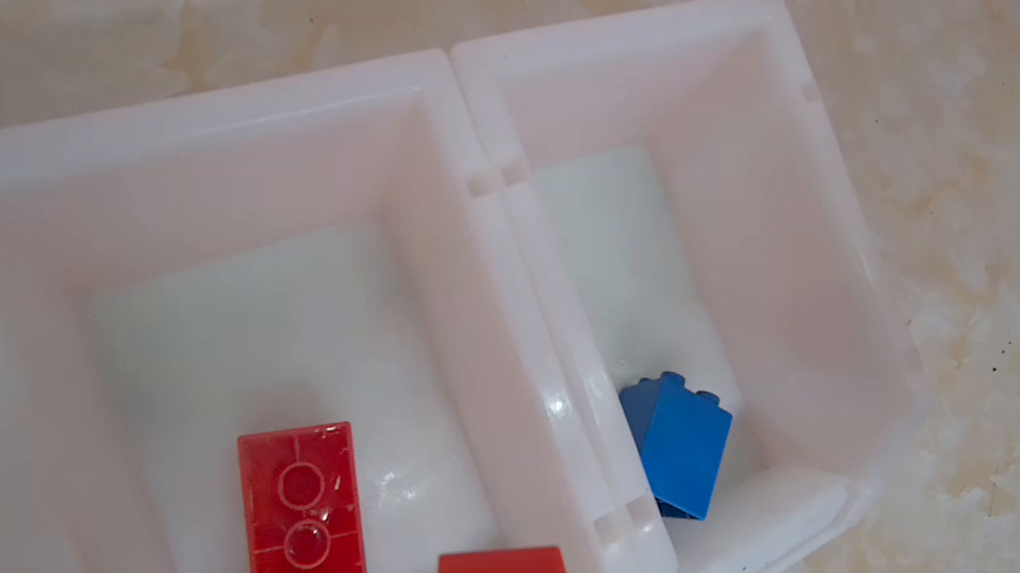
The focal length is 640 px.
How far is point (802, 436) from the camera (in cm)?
25.3
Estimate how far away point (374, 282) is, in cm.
22.5
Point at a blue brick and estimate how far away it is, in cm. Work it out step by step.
Pixel: (677, 420)
Endpoints: (663, 373), (709, 504)
Size in pixels = sqrt((709 - 663)**2 + (504 - 373)**2) = 139 px
Real size ~ 4.6 cm
Depth = focal length * real size / size in pixels = 640 * 4.6 / 139 = 21.2 cm
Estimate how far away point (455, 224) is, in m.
0.167
